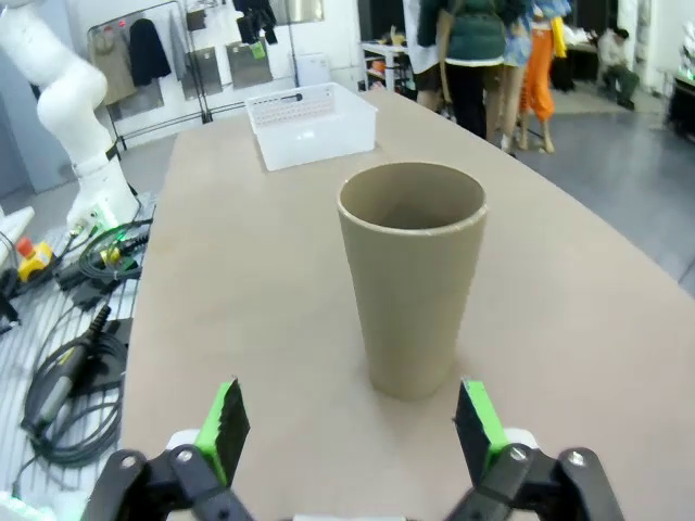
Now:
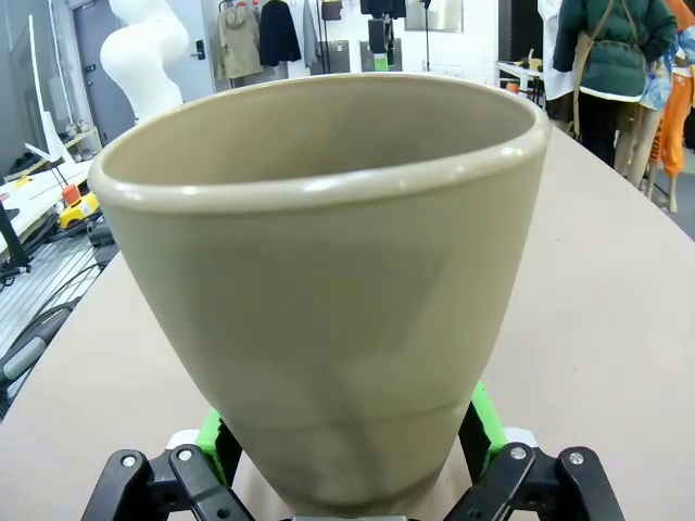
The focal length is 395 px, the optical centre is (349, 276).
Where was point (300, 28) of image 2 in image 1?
[167, 43]
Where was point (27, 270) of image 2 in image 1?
[18, 324]
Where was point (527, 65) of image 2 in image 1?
[390, 42]
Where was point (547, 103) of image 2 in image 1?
[415, 76]
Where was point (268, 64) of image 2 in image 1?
[141, 84]
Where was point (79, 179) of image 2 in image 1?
[17, 232]
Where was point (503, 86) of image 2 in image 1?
[370, 65]
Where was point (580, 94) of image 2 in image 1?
[446, 66]
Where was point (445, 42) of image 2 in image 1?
[308, 32]
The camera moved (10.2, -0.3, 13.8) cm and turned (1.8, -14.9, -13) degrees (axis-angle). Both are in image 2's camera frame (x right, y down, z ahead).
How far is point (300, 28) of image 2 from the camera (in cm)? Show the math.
Same point in image 1: (167, 43)
Lens distortion: too large to triangulate
Depth ≈ 318.4 cm
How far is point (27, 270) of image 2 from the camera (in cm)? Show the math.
Same point in image 1: (18, 324)
Lens distortion: too large to triangulate
Depth ≈ 49.2 cm
